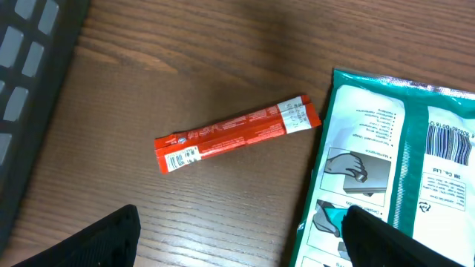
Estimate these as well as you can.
[request] The distance from the gripper fingertips to the red stick sachet is what?
[reply] 13.4 cm
[request] Identify whether the barcode is left or right of the gripper in the image.
[reply] Right
[request] How far does the hand need to go straight ahead to be even with the barcode?
[reply] 11.0 cm
